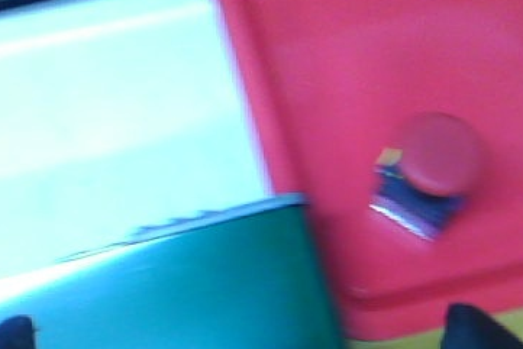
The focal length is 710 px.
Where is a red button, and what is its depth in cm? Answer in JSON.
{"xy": [441, 149], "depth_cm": 30.9}
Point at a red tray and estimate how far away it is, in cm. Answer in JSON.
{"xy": [490, 13], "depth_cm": 41.5}
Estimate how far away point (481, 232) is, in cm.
37.3
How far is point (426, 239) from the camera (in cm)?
37.2
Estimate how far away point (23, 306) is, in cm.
30.3
